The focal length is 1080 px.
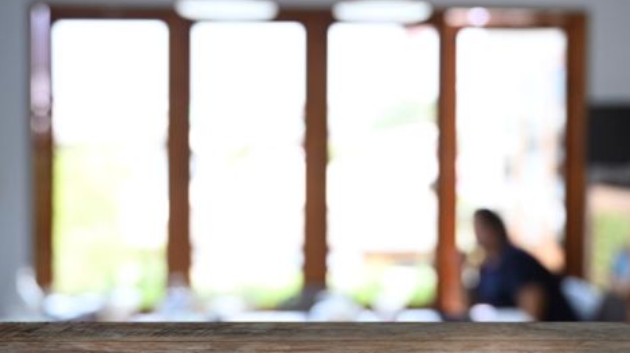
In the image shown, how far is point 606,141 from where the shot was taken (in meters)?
5.67

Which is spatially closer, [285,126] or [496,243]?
[496,243]

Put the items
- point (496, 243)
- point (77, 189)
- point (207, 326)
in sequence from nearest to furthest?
point (207, 326)
point (496, 243)
point (77, 189)

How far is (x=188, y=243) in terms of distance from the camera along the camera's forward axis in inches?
225

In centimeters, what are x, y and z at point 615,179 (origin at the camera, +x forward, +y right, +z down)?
(590, 164, 1)

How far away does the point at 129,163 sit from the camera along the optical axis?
18.6 ft

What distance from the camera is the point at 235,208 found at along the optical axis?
5.75 meters

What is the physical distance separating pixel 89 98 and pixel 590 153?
2.65 meters

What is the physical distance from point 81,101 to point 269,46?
1.03 m

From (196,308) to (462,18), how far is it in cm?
259

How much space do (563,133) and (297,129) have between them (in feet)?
4.82

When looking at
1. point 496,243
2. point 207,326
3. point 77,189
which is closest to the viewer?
point 207,326

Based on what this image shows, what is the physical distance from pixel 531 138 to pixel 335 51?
1.20 meters

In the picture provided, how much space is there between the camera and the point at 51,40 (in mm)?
5667

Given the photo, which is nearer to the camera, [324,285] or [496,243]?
[496,243]

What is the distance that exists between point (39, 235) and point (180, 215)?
0.74m

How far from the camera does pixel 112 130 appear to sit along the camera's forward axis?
567cm

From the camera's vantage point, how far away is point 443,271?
5.92m

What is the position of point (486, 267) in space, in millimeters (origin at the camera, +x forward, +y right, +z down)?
(4420, 705, 375)

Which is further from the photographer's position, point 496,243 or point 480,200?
point 480,200

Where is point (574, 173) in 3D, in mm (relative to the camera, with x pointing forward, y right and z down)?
(5952, 1429, -15)

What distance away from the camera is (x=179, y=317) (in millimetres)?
3810

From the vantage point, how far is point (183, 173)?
18.7 feet
